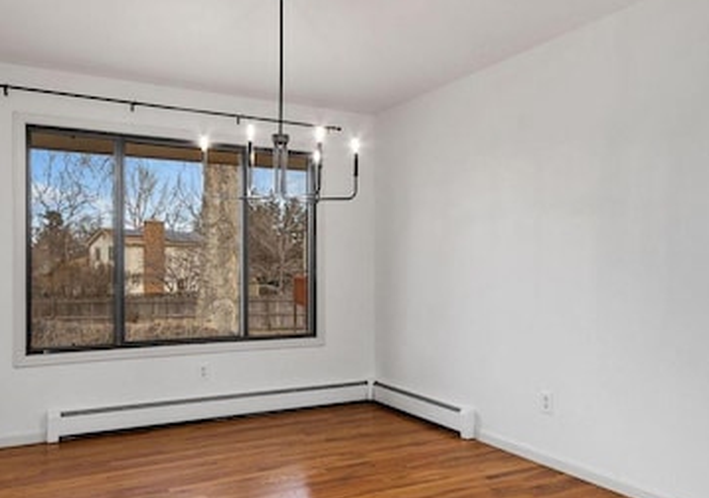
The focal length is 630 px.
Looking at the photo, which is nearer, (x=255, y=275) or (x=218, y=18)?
(x=218, y=18)

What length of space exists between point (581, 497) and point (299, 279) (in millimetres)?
2934

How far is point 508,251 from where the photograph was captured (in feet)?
13.5

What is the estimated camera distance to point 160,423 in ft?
14.9

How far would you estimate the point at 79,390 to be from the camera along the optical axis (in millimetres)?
4369

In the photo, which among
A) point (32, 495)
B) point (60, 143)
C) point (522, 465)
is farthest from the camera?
point (60, 143)

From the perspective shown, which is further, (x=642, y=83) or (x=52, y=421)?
(x=52, y=421)

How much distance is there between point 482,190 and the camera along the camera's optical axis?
4.37 metres

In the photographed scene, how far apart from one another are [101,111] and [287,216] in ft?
5.42

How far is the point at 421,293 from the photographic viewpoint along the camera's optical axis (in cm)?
499

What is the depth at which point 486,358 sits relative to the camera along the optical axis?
14.1ft

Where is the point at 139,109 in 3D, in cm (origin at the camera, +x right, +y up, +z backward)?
(-158, 101, -469)

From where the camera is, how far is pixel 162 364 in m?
4.68

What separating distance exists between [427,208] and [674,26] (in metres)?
2.17

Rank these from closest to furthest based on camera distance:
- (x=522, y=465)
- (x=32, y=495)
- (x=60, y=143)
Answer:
(x=32, y=495) < (x=522, y=465) < (x=60, y=143)

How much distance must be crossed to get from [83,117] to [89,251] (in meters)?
0.95

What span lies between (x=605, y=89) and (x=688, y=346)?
4.68ft

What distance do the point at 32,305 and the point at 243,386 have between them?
5.46 ft

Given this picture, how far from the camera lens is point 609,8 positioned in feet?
11.2

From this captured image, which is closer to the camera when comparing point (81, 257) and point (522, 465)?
point (522, 465)

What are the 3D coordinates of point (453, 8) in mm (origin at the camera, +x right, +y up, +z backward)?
(513, 1240, -3409)

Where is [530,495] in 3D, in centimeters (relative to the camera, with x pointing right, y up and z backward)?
(93, -130, -324)

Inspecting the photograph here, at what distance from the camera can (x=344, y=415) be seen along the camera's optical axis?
4.97 metres
